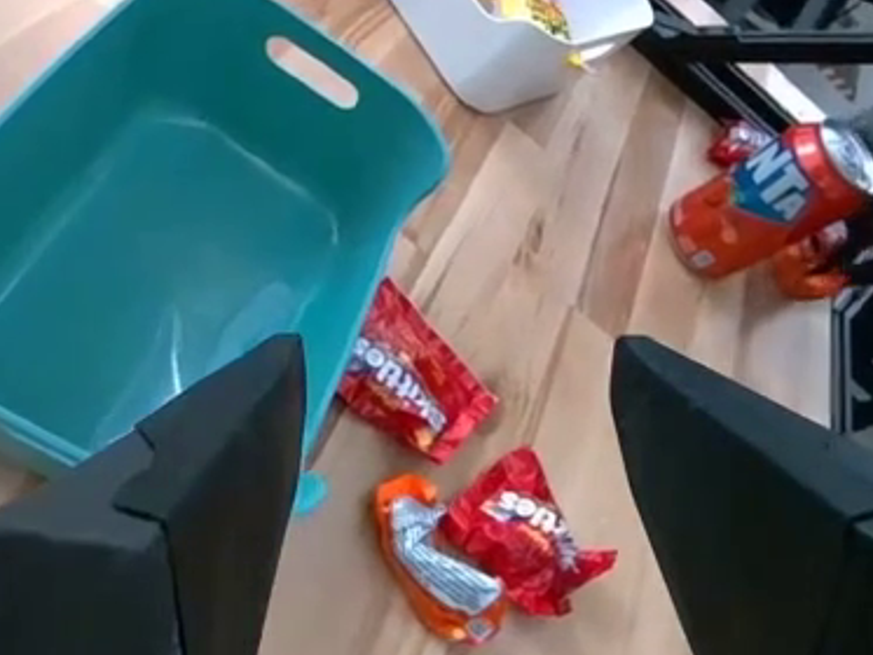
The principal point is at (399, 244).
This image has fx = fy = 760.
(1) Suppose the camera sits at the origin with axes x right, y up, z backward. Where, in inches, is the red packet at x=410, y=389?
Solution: (0.2, -2.6, -13.6)
